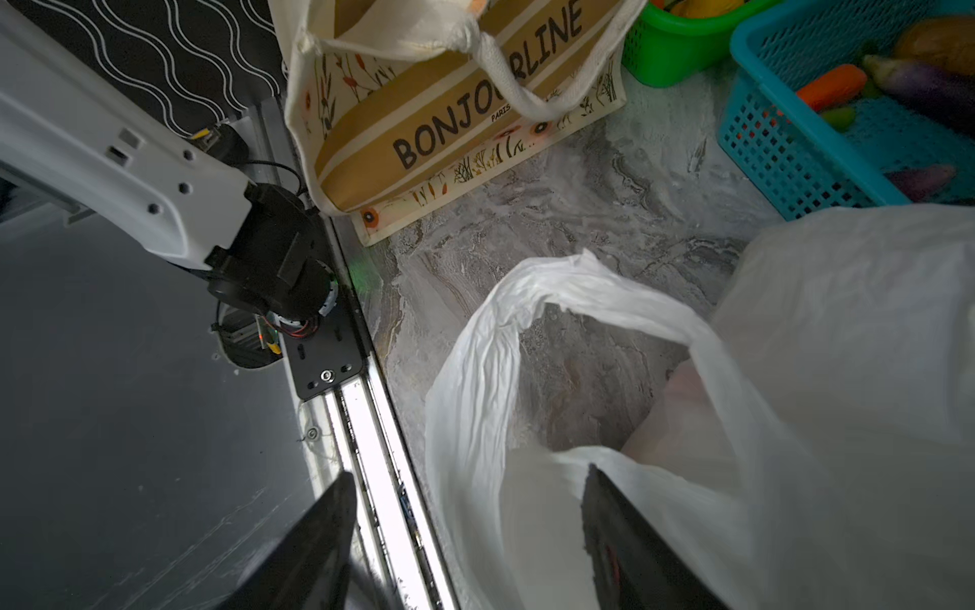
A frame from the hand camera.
Operator: What's the tool-frame vertical offset between the gripper's line and the teal basket at column 814, row 168?
Robot: up by 48 millimetres
Operator: What's the sideways correction so the jaws line up with the bag at column 408, row 119?
Robot: left by 46 millimetres
Operator: Find the distance between the bag at column 408, row 119 and the camera.
Robot: 272 millimetres
Operator: distance left right from fingers to the teal basket at column 814, row 168?
Robot: right by 298 millimetres
Operator: How much further along its pointing direction must the tool tip go to reach the level of the teal basket at column 814, row 168?
Robot: 241 millimetres
